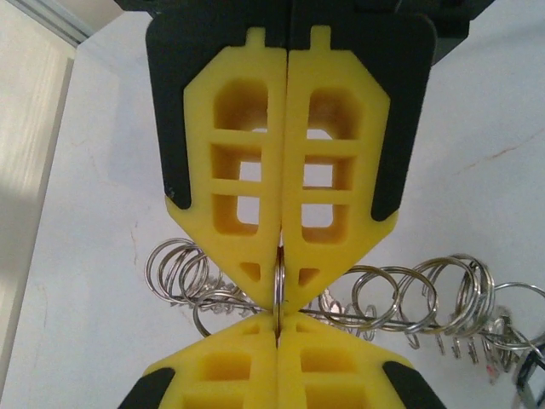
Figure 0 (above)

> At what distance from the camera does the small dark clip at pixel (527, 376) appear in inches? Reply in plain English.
Approximately 7.1 inches.
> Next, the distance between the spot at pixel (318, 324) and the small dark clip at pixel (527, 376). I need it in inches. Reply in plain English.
roughly 6.9 inches
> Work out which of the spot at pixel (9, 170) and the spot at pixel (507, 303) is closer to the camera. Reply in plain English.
Looks like the spot at pixel (507, 303).
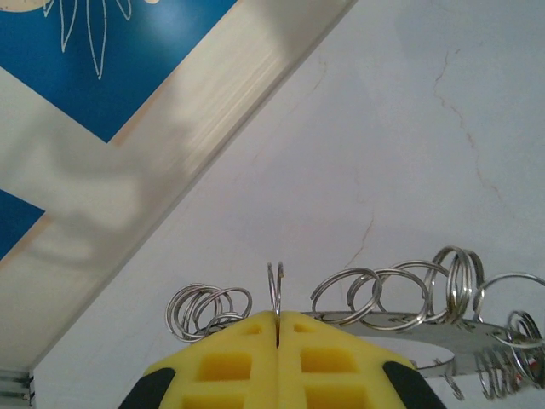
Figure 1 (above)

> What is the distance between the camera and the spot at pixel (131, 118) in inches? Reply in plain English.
18.3 inches.
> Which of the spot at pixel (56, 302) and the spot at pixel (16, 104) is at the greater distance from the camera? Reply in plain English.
That's the spot at pixel (56, 302).
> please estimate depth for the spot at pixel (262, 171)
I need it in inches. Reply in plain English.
Somewhere near 18.1 inches.
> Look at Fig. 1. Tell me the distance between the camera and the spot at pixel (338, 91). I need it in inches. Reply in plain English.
The depth is 18.2 inches.
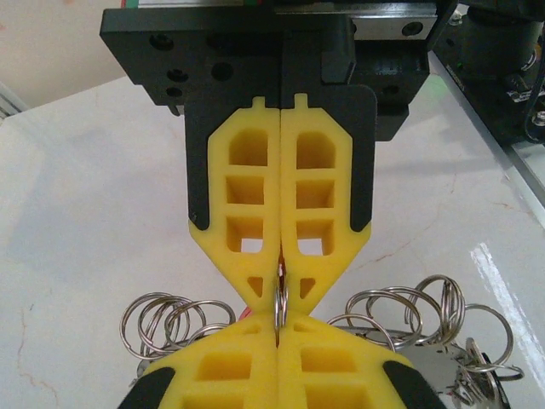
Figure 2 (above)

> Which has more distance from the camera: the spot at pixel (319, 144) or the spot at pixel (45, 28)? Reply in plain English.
That would be the spot at pixel (45, 28).
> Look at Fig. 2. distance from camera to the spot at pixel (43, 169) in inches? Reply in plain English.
It's 19.5 inches away.
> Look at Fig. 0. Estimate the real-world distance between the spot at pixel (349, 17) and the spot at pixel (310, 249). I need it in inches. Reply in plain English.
About 1.9 inches.
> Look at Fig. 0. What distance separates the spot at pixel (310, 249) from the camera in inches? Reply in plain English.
Roughly 3.1 inches.
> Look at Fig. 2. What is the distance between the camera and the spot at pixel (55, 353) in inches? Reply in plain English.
Roughly 12.2 inches.
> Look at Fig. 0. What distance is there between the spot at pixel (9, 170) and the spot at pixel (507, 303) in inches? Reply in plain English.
roughly 25.7 inches
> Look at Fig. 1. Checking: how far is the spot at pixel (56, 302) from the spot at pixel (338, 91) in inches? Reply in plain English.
roughly 21.0 inches
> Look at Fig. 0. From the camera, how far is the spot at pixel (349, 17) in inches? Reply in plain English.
Estimated at 2.3 inches.
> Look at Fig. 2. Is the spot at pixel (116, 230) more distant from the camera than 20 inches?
No.
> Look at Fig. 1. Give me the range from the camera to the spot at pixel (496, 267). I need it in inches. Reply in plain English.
Its depth is about 10.2 inches.
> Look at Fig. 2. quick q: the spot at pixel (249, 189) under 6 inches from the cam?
Yes.
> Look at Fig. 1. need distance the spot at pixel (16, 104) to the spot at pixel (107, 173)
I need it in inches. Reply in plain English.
About 5.2 inches, straight-line.
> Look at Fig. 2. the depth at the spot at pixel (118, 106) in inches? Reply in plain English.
Roughly 21.0 inches.
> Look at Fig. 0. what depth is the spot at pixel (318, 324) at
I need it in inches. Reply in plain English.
3.2 inches, roughly.
